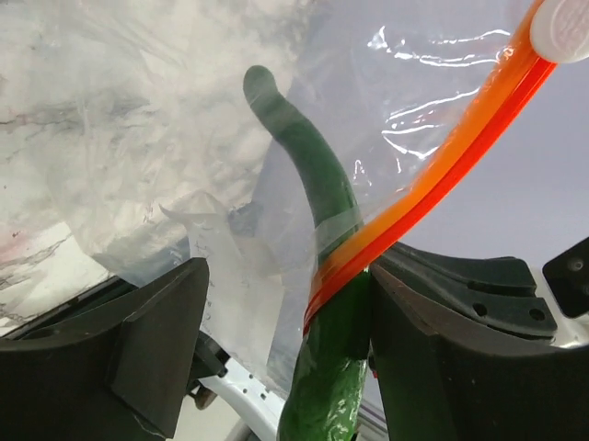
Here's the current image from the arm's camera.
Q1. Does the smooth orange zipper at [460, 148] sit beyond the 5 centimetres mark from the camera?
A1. Yes

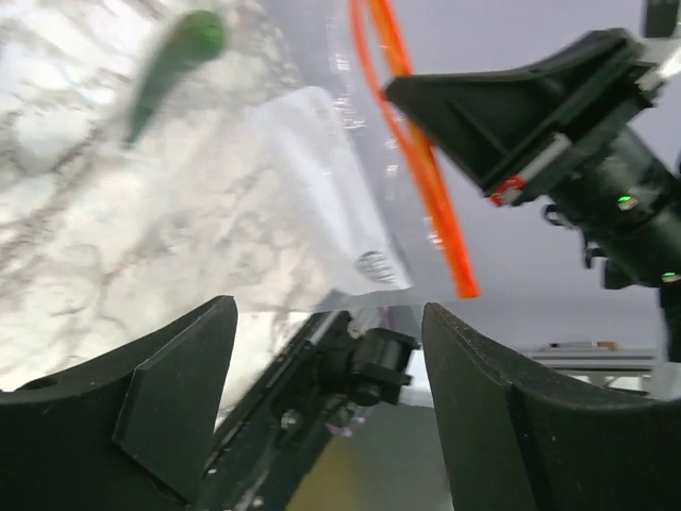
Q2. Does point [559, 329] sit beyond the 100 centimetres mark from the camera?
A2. No

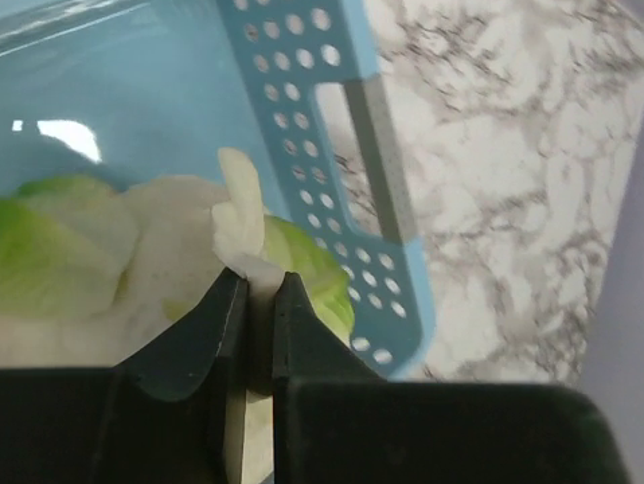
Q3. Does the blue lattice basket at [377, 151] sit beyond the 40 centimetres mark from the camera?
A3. No

